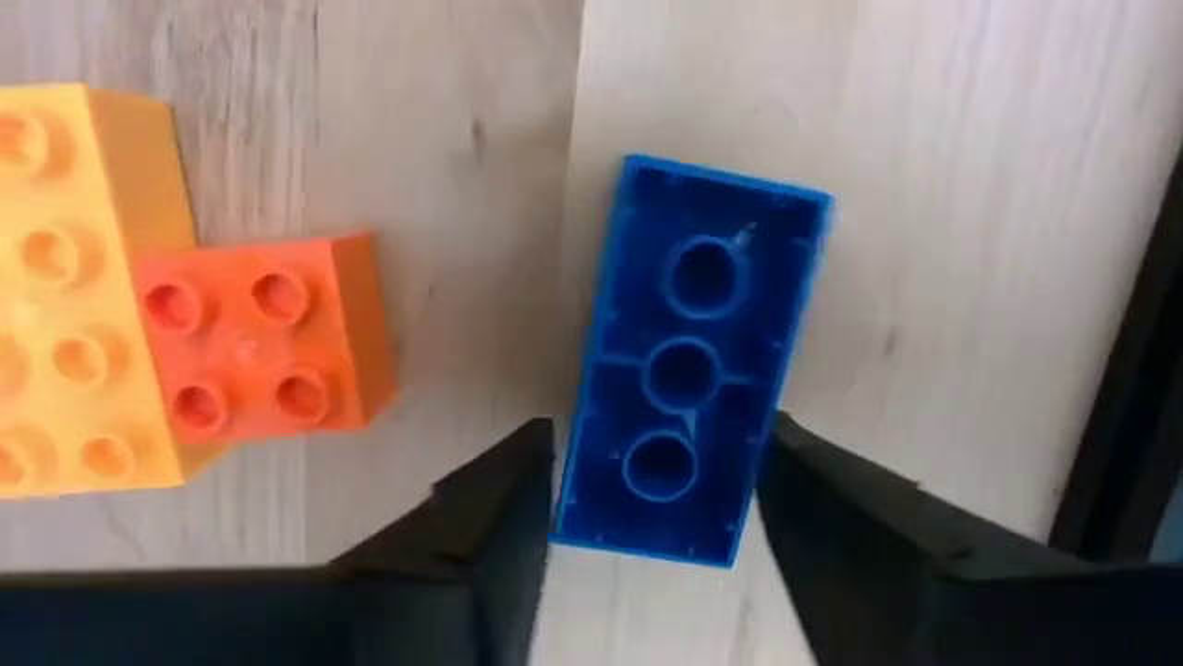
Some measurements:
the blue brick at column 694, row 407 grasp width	3.0 centimetres
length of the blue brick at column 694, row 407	6.0 centimetres
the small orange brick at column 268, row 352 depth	9.2 centimetres
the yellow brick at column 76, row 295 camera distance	8.9 centimetres
